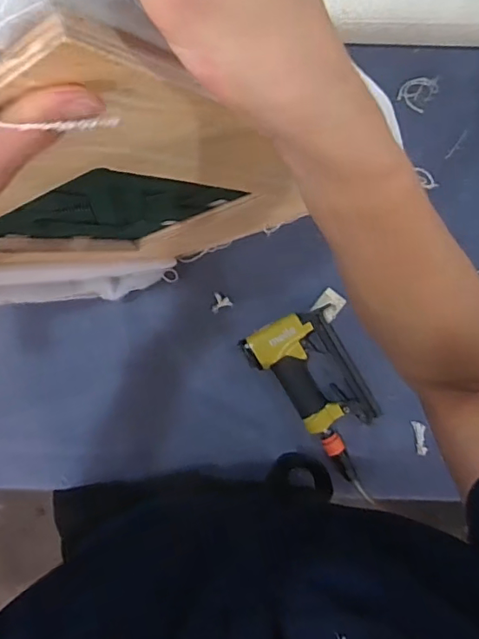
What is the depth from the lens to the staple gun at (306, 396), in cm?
76.3
